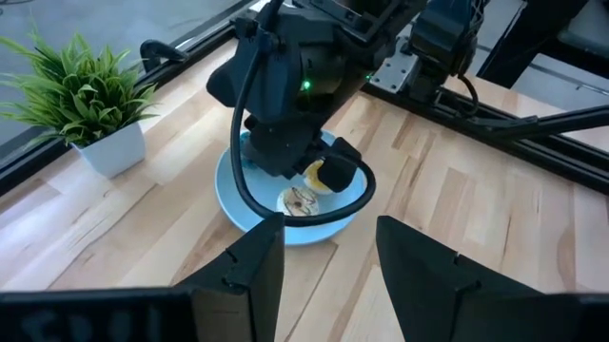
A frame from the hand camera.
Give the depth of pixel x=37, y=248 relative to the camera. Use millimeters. 321 millimetres
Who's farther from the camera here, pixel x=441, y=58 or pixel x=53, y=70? pixel x=441, y=58
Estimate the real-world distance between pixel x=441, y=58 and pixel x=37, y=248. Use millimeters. 545 millimetres
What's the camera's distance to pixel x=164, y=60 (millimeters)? 505 millimetres
